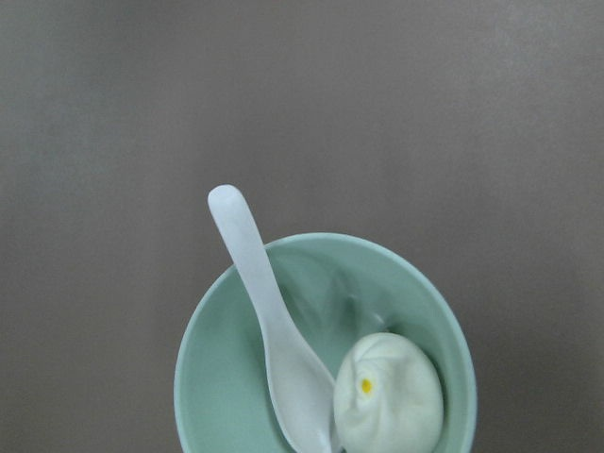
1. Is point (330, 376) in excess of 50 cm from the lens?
No.
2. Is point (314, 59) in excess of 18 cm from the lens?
Yes.
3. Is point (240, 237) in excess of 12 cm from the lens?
Yes.
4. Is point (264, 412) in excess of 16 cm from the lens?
Yes.
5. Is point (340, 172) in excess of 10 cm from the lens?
Yes.
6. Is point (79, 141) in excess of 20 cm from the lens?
Yes.
